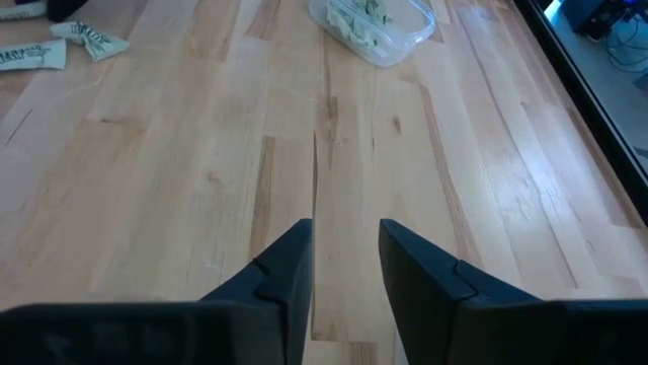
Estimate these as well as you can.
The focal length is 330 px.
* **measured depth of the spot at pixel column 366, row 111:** 32 cm
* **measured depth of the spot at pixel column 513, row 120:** 38 cm
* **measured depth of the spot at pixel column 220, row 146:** 26 cm
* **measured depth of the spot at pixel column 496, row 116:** 38 cm
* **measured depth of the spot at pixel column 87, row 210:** 21 cm
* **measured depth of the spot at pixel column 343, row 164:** 28 cm
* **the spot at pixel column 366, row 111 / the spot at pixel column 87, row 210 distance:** 24 cm
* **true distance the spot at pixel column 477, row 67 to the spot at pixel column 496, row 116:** 9 cm
